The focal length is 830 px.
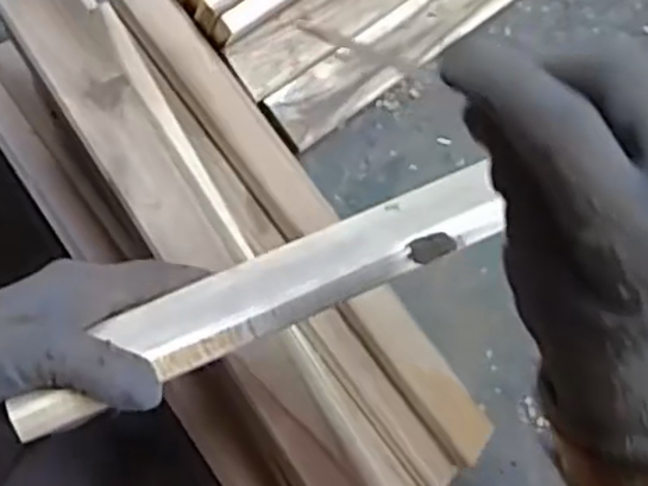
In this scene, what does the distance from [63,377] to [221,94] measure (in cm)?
35.1

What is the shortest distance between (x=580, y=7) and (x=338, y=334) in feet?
1.218

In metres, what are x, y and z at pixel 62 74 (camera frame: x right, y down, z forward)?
(-0.163, -0.105, 0.492)

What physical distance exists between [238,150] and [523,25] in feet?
0.949

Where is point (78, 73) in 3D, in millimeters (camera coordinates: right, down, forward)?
(-154, -107, 498)

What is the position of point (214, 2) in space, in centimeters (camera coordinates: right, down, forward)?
(-8.4, -18.3, 61.2)

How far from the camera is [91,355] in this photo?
32.4 centimetres

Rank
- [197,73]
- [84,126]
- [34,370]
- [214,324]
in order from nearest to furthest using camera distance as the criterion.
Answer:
[34,370] < [214,324] < [84,126] < [197,73]

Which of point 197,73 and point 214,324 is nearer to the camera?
point 214,324

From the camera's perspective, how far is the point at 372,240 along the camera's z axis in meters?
0.397

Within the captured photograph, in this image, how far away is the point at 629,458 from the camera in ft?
0.899

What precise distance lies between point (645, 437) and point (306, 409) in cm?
29.1

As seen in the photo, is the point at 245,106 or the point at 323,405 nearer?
the point at 323,405

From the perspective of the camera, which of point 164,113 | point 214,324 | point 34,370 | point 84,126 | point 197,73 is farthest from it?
point 197,73

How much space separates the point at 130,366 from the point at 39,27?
10.48 inches

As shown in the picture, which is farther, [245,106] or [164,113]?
[245,106]

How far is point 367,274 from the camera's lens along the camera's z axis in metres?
0.383

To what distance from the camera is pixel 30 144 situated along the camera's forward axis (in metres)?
0.577

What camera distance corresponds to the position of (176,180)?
0.520 meters

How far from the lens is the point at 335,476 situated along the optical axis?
1.761 feet

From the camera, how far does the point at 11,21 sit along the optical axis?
1.597 feet

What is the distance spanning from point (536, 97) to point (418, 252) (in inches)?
6.70

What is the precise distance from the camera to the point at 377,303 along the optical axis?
2.136ft
